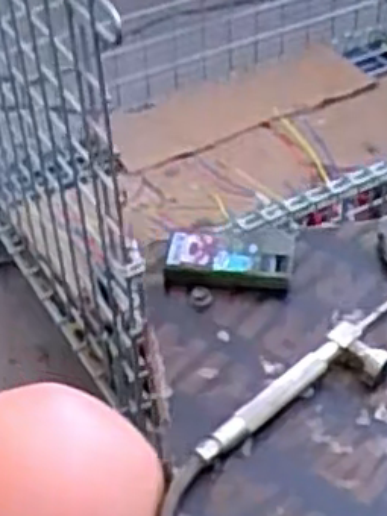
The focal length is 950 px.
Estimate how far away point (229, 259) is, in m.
0.504
